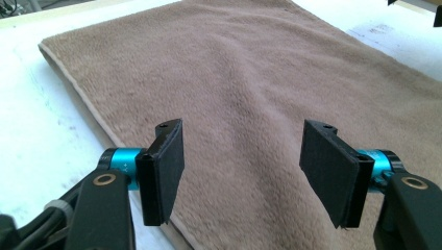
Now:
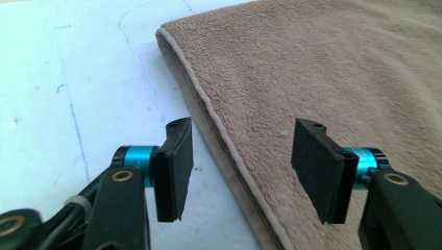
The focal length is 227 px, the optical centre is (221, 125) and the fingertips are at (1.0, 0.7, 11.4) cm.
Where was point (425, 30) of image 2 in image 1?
[254, 18]
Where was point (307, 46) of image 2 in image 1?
[162, 40]
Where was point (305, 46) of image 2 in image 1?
[161, 40]
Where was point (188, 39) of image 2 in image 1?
[59, 46]
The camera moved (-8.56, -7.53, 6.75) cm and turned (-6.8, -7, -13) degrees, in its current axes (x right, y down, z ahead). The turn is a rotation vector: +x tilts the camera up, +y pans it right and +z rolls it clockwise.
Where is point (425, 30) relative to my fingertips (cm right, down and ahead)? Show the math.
Match in image 1: (254, 18)
Lens distortion: small
Without the rotation = (254, 18) rotated by (6.8, 7, 13) degrees = (315, -6)
Disparity in x = 315 - 425 = -110 px
Pixels from centre = 315 - 221 = 94 px
Depth = (focal length × move right - pixels from centre × move ahead) / disparity = (227 × (-8.56) - 94 × 6.75) / (-110) = (-1943.12 - 634.5) / (-110) = -2577.62 / (-110) = 23.4 cm
Right of the camera ≈ 21.3 cm
Down from the camera ≈ -9.8 cm
Offset = (right, down, depth) - fingertips = (21.3, -9.8, 23.4) - (1.0, 0.7, 11.4) = (20.3, -10.5, 12.0) cm
Between the fingers? no
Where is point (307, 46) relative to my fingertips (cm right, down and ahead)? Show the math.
Match in image 1: (162, 40)
Lens distortion: small
Without the rotation = (162, 40) rotated by (6.8, 7, 13) degrees = (212, 1)
Disparity in x = 212 - 307 = -95 px
Pixels from centre = 212 - 221 = -9 px
Depth = (focal length × move right - pixels from centre × move ahead) / disparity = (227 × (-8.56) - (-9) × 6.75) / (-95) = (-1943.12 - (-60.75)) / (-95) = -1882.37 / (-95) = 19.8 cm
Right of the camera = (x - centre x) × depth / focal length = (307 - 221) × 19.8 / 227 = 7.5 cm
Down from the camera = (y - centre y) × depth / focal length = (46 - 125) × 19.8 / 227 = -6.9 cm
Offset = (right, down, depth) - fingertips = (7.5, -6.9, 19.8) - (1.0, 0.7, 11.4) = (6.5, -7.6, 8.4) cm
Between the fingers? no
